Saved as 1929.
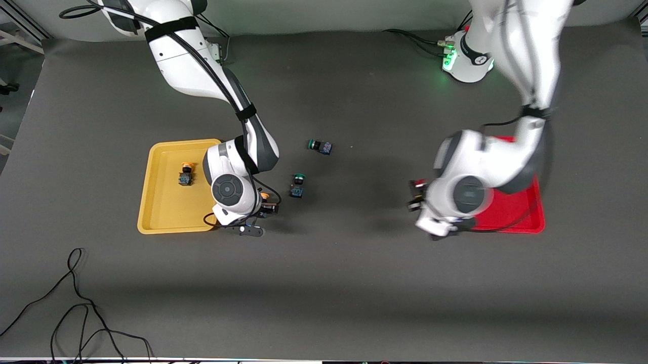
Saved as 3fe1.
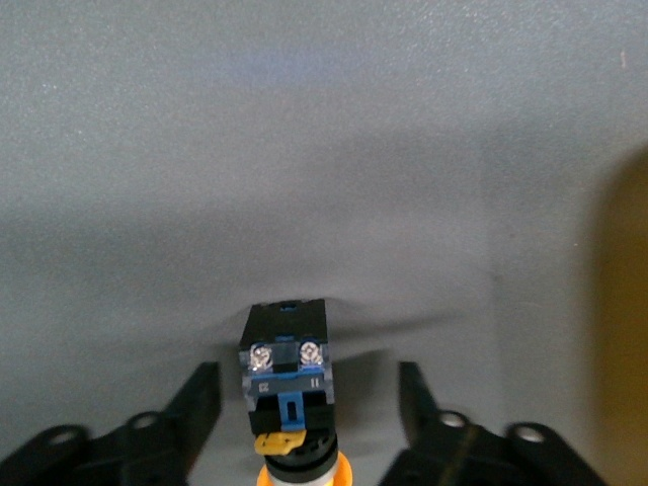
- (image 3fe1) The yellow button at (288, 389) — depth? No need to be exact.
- 0.13 meters.
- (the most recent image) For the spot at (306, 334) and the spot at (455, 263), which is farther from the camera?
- The spot at (455, 263).
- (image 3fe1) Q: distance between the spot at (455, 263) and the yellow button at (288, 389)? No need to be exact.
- 0.08 meters.
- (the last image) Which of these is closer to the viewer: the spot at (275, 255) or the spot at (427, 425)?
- The spot at (427, 425).
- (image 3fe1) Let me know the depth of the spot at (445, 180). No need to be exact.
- 0.15 meters.
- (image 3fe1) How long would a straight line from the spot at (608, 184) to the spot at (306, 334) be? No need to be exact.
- 0.13 meters.
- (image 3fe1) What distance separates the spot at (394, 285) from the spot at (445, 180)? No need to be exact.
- 0.05 meters.
